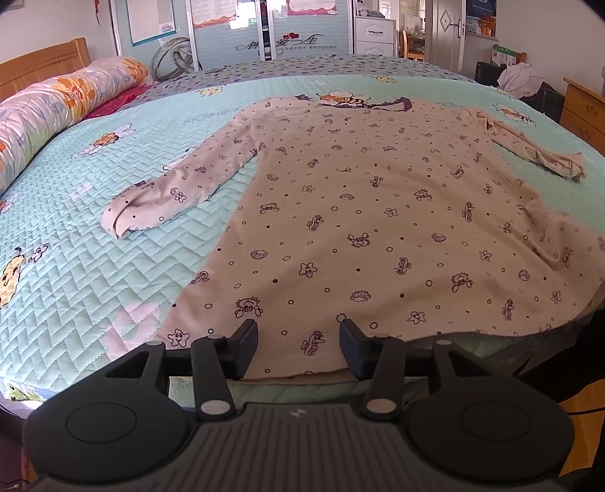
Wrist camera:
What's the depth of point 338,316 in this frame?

about 16.9 cm

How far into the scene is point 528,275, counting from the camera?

about 17.7 cm

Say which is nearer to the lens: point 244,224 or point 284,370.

point 284,370

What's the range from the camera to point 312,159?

about 31.7 cm

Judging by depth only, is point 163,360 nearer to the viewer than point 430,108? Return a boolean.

true

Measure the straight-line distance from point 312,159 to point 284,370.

about 24.6 cm

